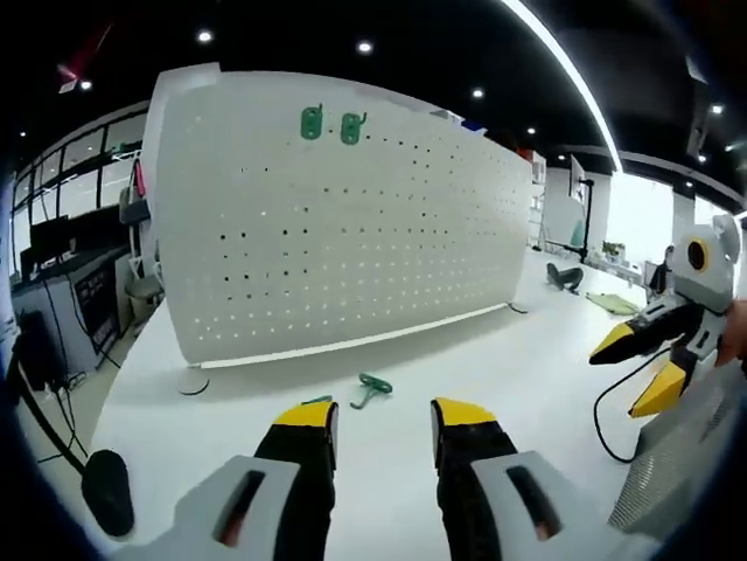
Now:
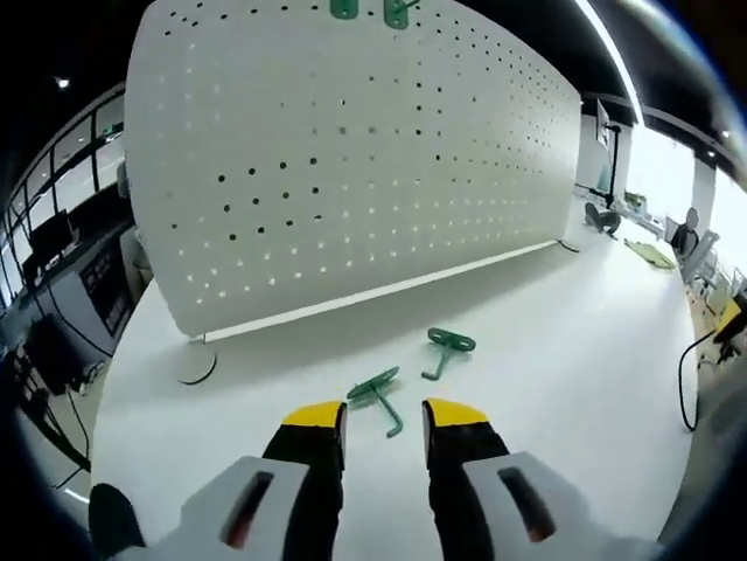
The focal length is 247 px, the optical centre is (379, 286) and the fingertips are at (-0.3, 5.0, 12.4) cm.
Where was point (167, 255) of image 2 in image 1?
[181, 298]
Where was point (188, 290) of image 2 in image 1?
[194, 328]
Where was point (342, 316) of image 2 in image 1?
[312, 360]
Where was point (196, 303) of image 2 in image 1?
[199, 339]
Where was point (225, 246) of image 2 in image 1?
[225, 302]
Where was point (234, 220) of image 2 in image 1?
[231, 285]
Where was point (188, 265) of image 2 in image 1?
[196, 310]
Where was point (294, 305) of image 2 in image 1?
[273, 350]
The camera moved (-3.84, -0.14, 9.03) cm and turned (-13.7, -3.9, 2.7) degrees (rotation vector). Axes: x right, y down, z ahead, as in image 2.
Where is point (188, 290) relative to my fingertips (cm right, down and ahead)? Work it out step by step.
Match in image 1: (194, 328)
Lens distortion: too large to triangulate
Estimated depth ≈ 17.9 cm
Right of the camera ≈ -17.7 cm
Down from the camera ≈ 0.3 cm
From the fingertips = (right, down, depth) − fingertips = (-17.7, 0.3, 17.9) − (-0.3, 5.0, 12.4) = (-17.4, -4.7, 5.5) cm
Would the fingertips close on that exact spot? no
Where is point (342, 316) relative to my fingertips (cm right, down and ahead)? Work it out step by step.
Match in image 1: (312, 360)
Lens distortion: too large to triangulate
Estimated depth ≈ 25.3 cm
Right of the camera = (x − centre x) × depth / focal length = (342 − 379) × 25.3 / 247 = -3.8 cm
Down from the camera = (y − centre y) × depth / focal length = (316 − 286) × 25.3 / 247 = 3.1 cm
From the fingertips = (right, down, depth) − fingertips = (-3.8, 3.1, 25.3) − (-0.3, 5.0, 12.4) = (-3.5, -1.9, 12.9) cm
Would the fingertips close on that exact spot? no
